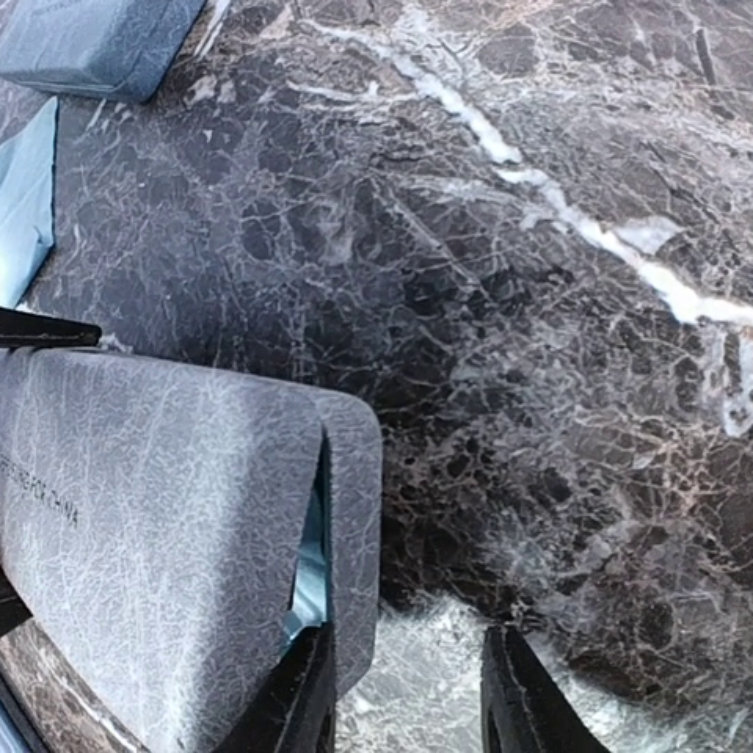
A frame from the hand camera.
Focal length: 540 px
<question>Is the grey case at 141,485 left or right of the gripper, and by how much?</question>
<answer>left by 4.4 centimetres</answer>
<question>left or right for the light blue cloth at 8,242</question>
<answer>left</answer>
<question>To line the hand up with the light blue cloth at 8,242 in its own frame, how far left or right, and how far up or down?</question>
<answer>left by 20.9 centimetres; up by 5.6 centimetres</answer>
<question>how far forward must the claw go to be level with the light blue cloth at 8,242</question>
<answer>16.7 centimetres</answer>
